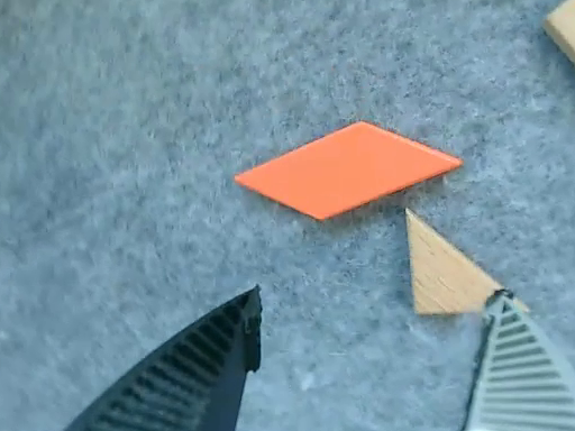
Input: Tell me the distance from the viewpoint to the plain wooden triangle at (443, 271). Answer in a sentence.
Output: From the viewpoint of this photo, the plain wooden triangle at (443, 271) is 6.4 inches away.
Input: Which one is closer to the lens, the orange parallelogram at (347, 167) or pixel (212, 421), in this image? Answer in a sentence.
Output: Of the orange parallelogram at (347, 167) and pixel (212, 421), the lower depth value goes to pixel (212, 421).
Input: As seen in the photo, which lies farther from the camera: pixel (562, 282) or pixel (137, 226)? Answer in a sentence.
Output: Checking pixel (562, 282) against pixel (137, 226), the farther from the camera turns out to be pixel (137, 226).
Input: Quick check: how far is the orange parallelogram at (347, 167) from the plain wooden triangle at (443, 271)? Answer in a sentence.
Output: The direct distance between the orange parallelogram at (347, 167) and the plain wooden triangle at (443, 271) works out to 1.8 inches.
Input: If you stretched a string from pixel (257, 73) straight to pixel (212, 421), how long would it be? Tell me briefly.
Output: From pixel (257, 73) to pixel (212, 421) it is 4.9 inches.
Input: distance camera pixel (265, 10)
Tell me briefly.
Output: The depth of pixel (265, 10) is 7.0 inches.
